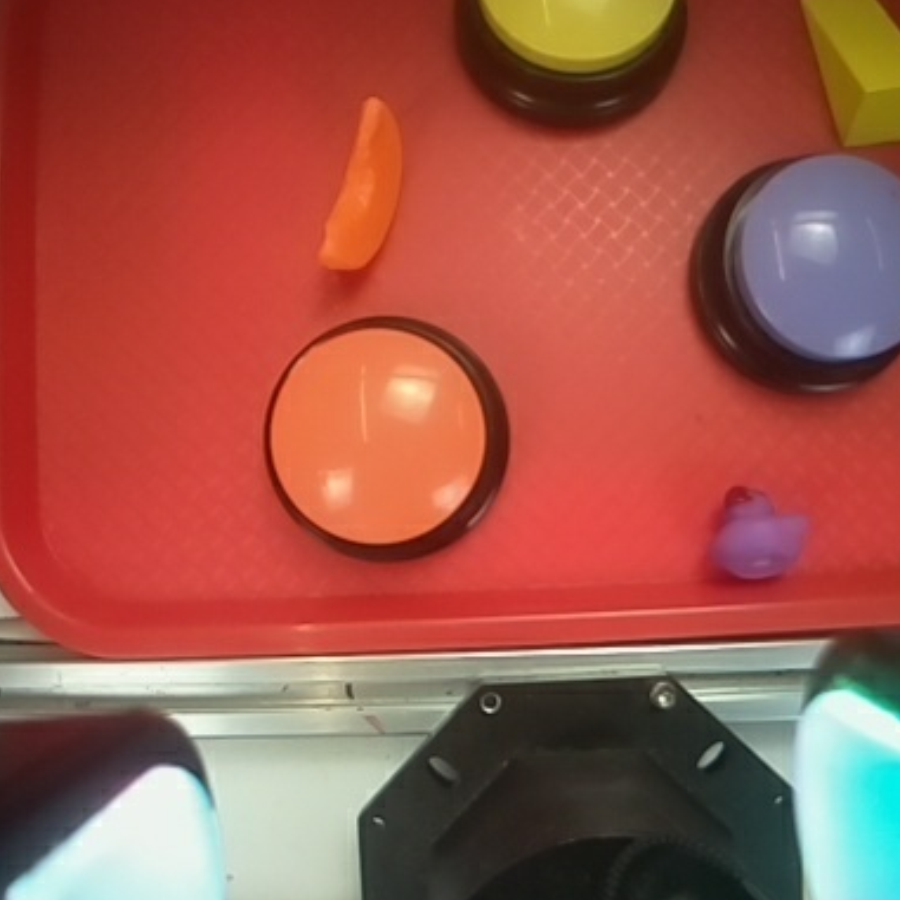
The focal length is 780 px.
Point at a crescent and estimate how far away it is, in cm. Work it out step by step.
Pixel: (367, 187)
Edges: (344, 270), (393, 114)
Size in the image = √((393 - 344)² + (270 - 114)²) = 164 px
Real size ≈ 6.0 cm
Distance from the camera = focal length × real size / size in the image = 780 × 6.0 / 164 = 28.5 cm
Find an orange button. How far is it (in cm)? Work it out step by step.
Pixel: (386, 433)
Edges: (386, 317), (386, 561)
Size in the image = 561 - 317 = 244 px
Real size ≈ 8.5 cm
Distance from the camera = focal length × real size / size in the image = 780 × 8.5 / 244 = 27.2 cm
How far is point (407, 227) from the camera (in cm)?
29.3
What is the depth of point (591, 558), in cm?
29.0
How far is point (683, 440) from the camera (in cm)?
29.2
